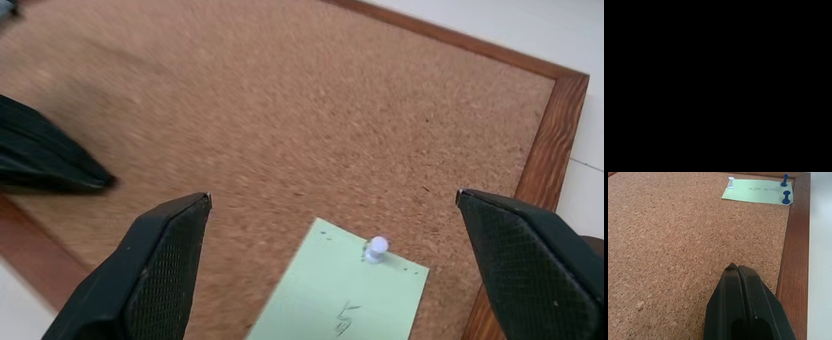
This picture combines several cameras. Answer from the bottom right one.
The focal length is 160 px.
Would you say point (789,317) sits under 70 mm away from the camera? Format: JSON
=> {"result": false}
Between point (804,269) and the green note near (756,191), what's the distance (mm)? No need to be exact. Format: JSON
=> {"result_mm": 111}
Which lies at a shorter distance from the camera: the green note near (756,191) or point (736,232)? Format: JSON
=> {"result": "point (736,232)"}
Identify the one closer to the camera: point (808,323) or point (663,261). Format: JSON
=> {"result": "point (808,323)"}
What distance is point (804,269) from the camera at (mm)? No need to be exact. Format: JSON
=> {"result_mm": 105}
How far off is point (622,209) from whoever took this picture (mm)? No need to be exact. Format: JSON
=> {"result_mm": 173}
Report the depth value at point (821,290). Report lengths in mm. No need to be exact. Format: JSON
=> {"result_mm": 106}
How distant is point (789,317) from point (821,290) (mm)? No need to be exact. Format: JSON
=> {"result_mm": 38}
